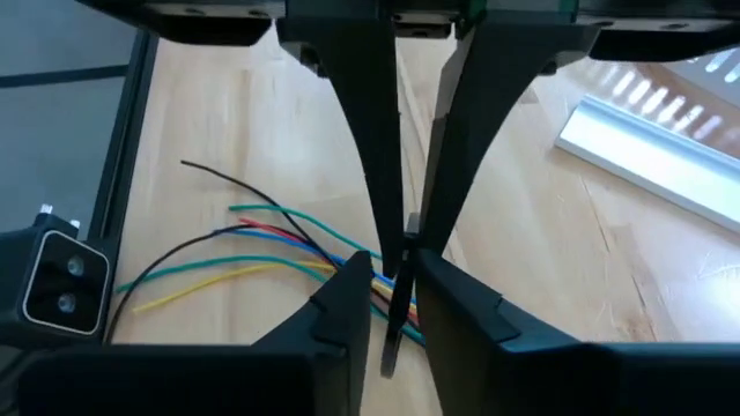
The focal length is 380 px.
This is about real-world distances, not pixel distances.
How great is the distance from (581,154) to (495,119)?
200mm

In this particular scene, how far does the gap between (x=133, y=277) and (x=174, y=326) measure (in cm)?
4.2

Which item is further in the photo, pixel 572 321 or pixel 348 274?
pixel 572 321

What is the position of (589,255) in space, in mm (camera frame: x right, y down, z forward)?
(133, 33, 225)

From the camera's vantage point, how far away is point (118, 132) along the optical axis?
0.277 m

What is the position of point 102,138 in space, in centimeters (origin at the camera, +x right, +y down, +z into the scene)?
(-20.2, -4.8, 27.8)

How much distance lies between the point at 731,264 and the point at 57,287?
36.9 cm

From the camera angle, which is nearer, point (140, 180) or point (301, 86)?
point (140, 180)

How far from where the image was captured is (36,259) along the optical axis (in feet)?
0.558

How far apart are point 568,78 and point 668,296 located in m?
0.177

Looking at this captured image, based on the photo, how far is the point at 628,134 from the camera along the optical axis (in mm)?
265

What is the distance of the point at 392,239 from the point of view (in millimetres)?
110

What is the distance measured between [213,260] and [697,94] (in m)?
0.374

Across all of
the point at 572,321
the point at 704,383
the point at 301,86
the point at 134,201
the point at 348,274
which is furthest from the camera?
the point at 301,86

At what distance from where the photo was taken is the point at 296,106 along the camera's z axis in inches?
11.39

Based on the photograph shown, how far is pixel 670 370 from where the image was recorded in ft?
0.111

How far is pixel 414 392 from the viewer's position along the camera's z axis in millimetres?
190

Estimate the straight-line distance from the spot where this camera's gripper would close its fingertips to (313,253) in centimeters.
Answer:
12.9

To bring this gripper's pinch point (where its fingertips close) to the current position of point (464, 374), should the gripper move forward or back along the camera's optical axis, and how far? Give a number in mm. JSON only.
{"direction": "back", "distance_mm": 40}

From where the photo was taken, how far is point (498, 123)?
0.096 meters

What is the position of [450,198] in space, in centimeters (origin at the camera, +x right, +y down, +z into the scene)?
(2.2, -0.1, 10.4)

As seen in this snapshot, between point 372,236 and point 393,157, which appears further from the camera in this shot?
point 372,236

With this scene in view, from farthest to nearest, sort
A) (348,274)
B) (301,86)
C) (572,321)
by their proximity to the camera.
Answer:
1. (301,86)
2. (572,321)
3. (348,274)

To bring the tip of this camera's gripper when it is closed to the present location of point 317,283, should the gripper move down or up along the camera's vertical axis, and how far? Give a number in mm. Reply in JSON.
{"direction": "down", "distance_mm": 30}

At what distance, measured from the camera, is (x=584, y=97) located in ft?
0.921

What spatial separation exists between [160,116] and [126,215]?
0.086 metres

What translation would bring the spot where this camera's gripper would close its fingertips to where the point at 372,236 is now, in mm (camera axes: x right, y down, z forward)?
(-9, 3, 126)
